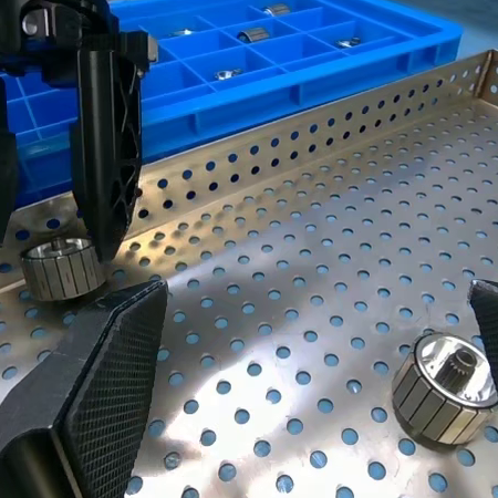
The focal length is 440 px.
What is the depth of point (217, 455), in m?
0.16
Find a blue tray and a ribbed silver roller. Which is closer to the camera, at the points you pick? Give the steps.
Blue tray: at (318, 75), depth ~ 26.6 cm
Ribbed silver roller: at (445, 396), depth ~ 14.6 cm
Compare the depths: 14.6 < 26.6
Answer: ribbed silver roller
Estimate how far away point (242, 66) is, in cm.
36.1
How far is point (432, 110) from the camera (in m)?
0.34
